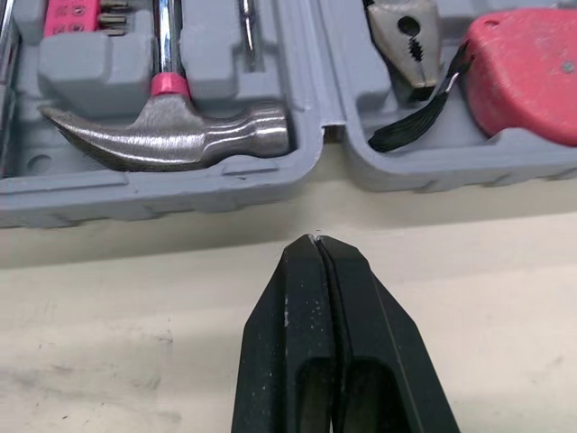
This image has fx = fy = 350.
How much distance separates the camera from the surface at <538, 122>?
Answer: 11.2 cm
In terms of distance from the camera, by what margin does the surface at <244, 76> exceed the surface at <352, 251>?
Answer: 3.7 cm
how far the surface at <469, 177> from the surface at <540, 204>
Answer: 3.4 cm
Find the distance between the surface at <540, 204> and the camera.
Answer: 12.2 cm
